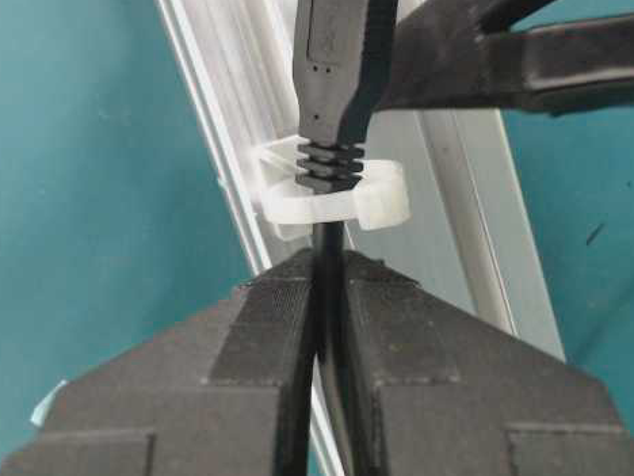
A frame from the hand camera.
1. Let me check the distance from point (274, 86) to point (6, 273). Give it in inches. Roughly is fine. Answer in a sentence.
The distance is about 3 inches.
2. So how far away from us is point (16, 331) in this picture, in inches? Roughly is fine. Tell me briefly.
Depth: 8 inches.
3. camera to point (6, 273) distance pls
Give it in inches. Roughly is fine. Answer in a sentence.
That's 8 inches.
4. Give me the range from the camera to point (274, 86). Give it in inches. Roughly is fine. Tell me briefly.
7 inches or so.
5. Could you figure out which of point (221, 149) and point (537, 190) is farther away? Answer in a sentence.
That's point (537, 190).
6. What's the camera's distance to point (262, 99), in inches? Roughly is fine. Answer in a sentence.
I'd estimate 7 inches.
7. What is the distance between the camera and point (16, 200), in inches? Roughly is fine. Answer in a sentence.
That's 8 inches.
